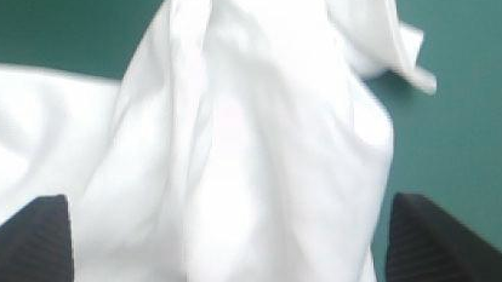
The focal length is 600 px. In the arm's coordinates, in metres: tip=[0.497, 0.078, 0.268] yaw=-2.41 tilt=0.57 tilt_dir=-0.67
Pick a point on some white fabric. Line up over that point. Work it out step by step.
White fabric: at (221, 173)
Where the gripper would land: (255, 215)
Offset right in the image ≈ -0.017 m
Offset up in the image ≈ 0.020 m
Image right, in the arm's axes = (cos(yaw), sin(yaw)) = (cos(-2.41), sin(-2.41)) = (-0.744, -0.668)
Image up, in the arm's axes = (-sin(yaw), cos(yaw)) = (0.668, -0.744)
Move = offset right * image right + offset up * image up = -0.017 * (-0.744, -0.668) + 0.020 * (0.668, -0.744) = (0.026, -0.004) m
Goal = tip + move = (0.497, 0.078) + (0.026, -0.004) = (0.523, 0.074) m
Distance to move = sqrt(0.026^2 + (-0.004)^2) = 0.026 m
Already lined up (within 0.02 m)? 0.026 >= 0.02, so no
